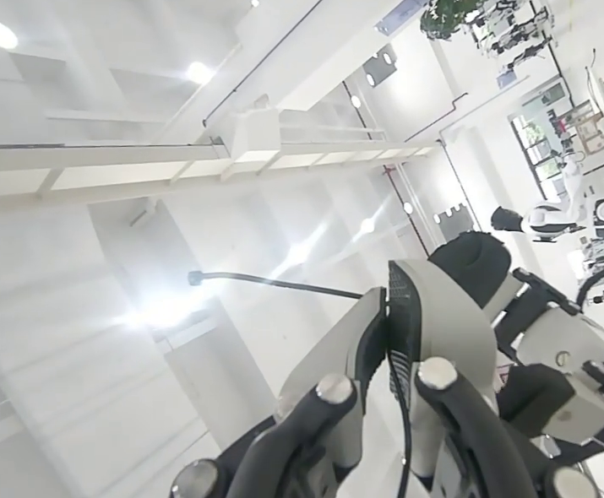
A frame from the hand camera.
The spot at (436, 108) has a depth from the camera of 900.0 cm.
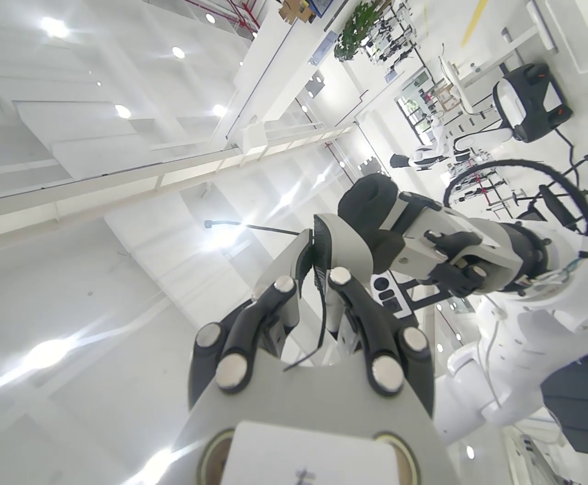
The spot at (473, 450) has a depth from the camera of 496.9 cm.
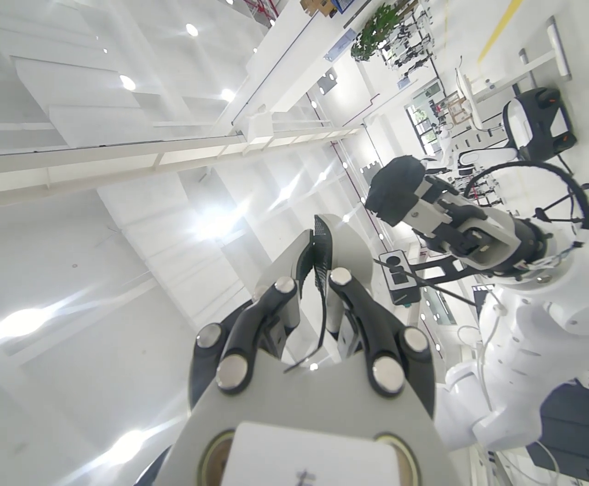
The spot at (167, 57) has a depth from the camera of 539.3 cm.
